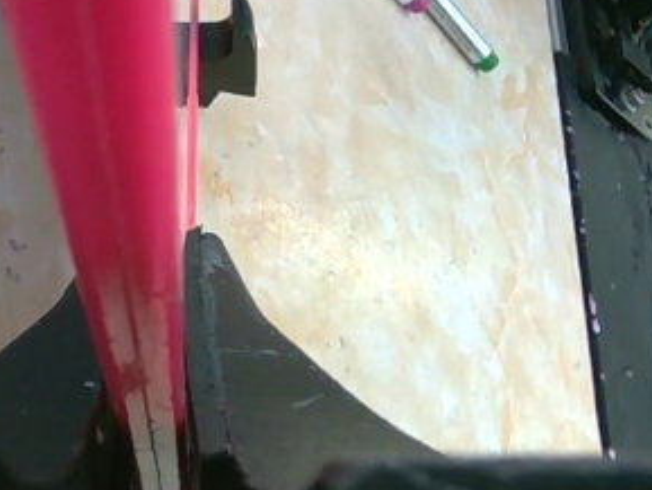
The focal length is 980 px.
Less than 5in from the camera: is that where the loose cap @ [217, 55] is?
nope
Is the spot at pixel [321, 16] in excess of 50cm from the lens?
nope
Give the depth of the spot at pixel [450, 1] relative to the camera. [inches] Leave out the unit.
16.3
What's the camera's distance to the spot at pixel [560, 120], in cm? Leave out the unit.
48.0
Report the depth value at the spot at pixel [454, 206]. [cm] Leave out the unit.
37.8
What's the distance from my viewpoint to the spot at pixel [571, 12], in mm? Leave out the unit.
522
